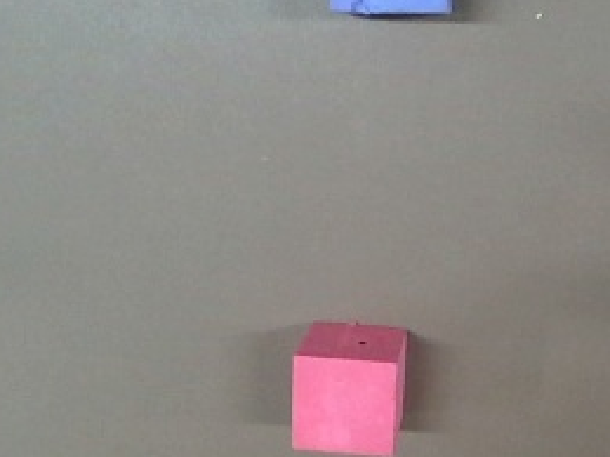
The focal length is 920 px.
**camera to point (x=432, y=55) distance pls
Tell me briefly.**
21.0 inches, roughly.

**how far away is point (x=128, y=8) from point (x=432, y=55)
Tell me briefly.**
Somewhere around 7.1 inches.

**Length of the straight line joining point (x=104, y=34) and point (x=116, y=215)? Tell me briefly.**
About 4.3 inches apart.

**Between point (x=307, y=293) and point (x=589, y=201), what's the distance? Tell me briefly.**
Roughly 7.2 inches in a straight line.

